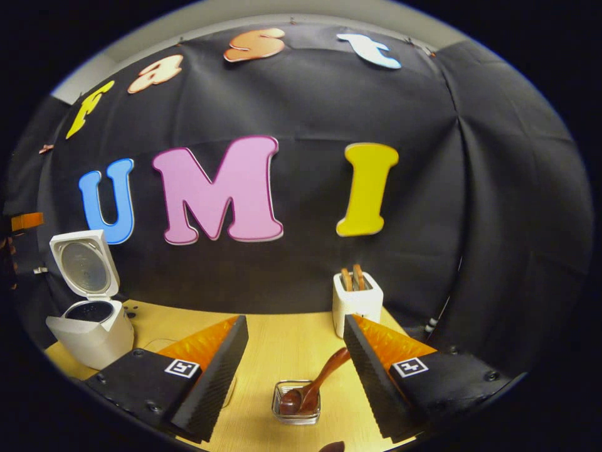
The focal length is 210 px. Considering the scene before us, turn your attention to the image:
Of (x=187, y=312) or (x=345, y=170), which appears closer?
(x=345, y=170)

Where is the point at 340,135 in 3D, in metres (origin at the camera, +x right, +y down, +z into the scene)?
(0.110, -0.278, 0.487)

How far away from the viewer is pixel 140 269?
1.824ft

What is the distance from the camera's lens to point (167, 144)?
0.435 meters

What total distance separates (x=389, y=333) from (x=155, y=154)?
2.161 ft

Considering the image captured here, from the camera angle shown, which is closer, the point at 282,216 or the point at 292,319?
the point at 282,216

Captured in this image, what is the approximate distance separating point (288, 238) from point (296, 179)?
0.611 ft

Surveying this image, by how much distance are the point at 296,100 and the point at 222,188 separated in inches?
13.50

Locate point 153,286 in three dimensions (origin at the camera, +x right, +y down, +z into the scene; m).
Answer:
(-0.574, 0.265, 0.596)

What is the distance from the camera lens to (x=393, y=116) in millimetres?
482

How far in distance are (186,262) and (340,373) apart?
575 millimetres

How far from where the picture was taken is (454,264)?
0.537 m

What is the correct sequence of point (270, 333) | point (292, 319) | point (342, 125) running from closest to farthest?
1. point (342, 125)
2. point (270, 333)
3. point (292, 319)

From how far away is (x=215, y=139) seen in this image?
45.5 centimetres

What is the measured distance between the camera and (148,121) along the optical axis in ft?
1.332

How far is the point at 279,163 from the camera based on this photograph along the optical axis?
49.3 centimetres

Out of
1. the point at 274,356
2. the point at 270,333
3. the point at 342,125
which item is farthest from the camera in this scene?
the point at 270,333

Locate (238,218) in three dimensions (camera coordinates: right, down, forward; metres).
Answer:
(-0.167, -0.023, 0.520)

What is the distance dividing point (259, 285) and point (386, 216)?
47.8 centimetres

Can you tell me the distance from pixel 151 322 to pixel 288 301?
1.817ft

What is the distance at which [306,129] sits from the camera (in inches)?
18.76

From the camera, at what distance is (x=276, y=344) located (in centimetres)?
47.9

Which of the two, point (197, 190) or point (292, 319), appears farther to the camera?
point (292, 319)
